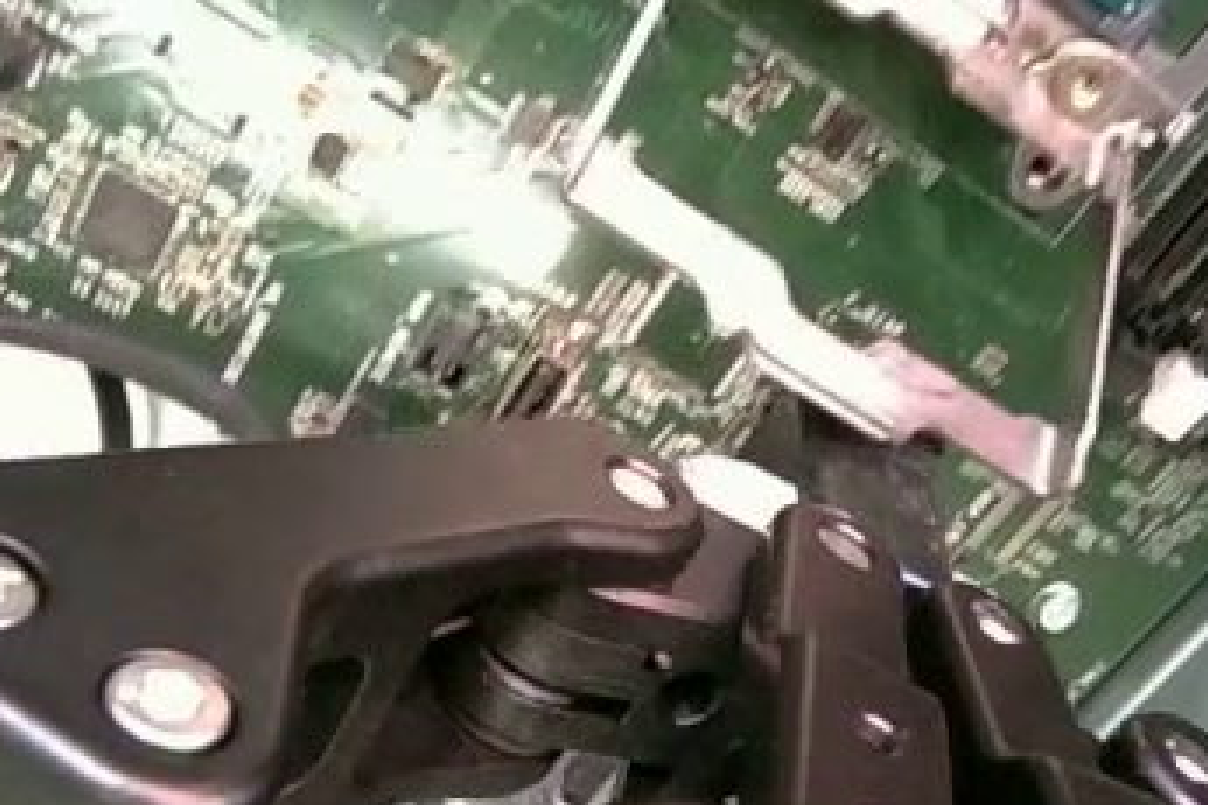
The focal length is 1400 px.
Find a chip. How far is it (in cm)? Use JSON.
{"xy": [124, 229], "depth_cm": 18.9}
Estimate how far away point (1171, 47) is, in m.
0.17
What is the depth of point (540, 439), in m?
0.11
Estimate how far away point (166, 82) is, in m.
0.18
